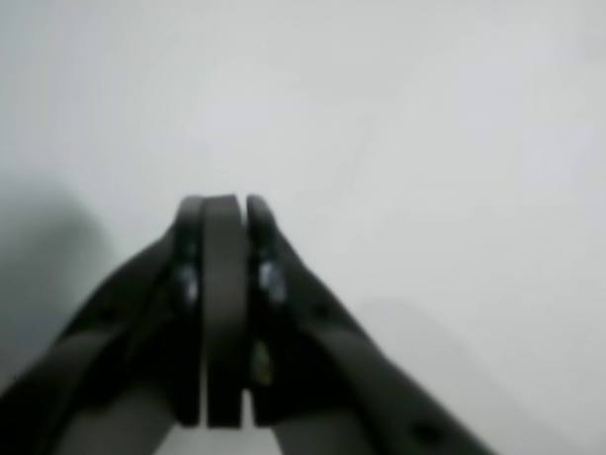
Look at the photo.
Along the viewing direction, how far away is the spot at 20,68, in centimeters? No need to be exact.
~23 centimeters.
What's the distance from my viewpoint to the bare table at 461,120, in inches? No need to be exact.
~7 inches.
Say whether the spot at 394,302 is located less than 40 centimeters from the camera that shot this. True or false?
True.
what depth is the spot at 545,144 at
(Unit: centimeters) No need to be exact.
~18 centimeters.
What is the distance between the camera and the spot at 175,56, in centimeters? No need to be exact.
~21 centimeters.
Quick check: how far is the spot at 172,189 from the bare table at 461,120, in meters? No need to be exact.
~0.11 meters.
